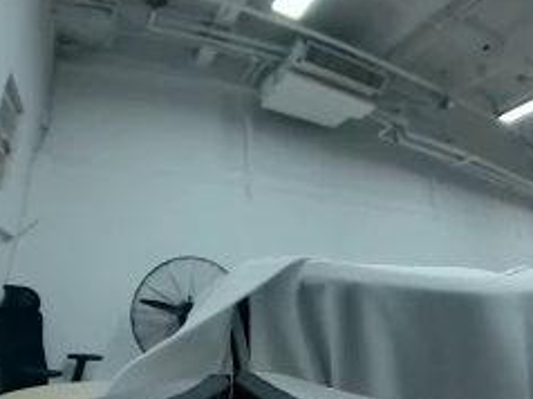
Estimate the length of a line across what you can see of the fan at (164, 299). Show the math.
Physical size: about 69.3 cm
Opposite edges: (135, 336), (199, 258)
Size in the image = sqrt((199 - 135)^2 + (336 - 258)^2) = 101 px
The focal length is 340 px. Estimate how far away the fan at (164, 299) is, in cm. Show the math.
Distance = focal length * physical size / size in the image = 340 * 69.3 / 101 = 233.3 cm
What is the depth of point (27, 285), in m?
2.102
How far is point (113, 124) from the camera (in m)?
2.638
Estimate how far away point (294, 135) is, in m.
3.337
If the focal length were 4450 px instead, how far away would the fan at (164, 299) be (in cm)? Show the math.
Distance = focal length * physical size / size in the image = 4450 * 69.3 / 101 = 3053.3 cm
